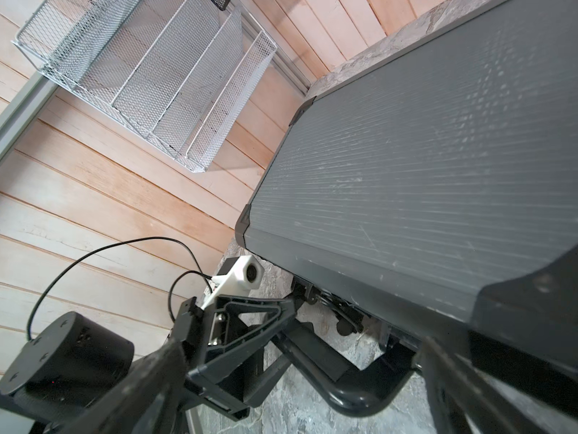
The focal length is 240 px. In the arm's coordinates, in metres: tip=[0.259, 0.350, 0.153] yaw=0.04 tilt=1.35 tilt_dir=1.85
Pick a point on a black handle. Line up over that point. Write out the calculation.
Black handle: pixel (346, 396)
Where the gripper would land: (358, 370)
Offset right in the picture ≈ -0.029 m
Offset up in the picture ≈ -0.002 m
Picture right, in the arm's axes = (cos(yaw), sin(yaw)) = (cos(0.04), sin(0.04)) = (0.999, 0.040)
Picture up, in the arm's axes = (-sin(yaw), cos(yaw)) = (-0.040, 0.999)
Move = offset right × picture right + offset up × picture up = -0.029 × (0.999, 0.040) + (-0.002) × (-0.040, 0.999) = (-0.029, -0.003) m
New position = tip + move = (0.259, 0.350) + (-0.029, -0.003) = (0.230, 0.347) m
Length of the move = √((-0.029)² + (-0.003)²) = 0.029 m
Already lined up (within 0.02 m)? 0.029 ≥ 0.02, so no
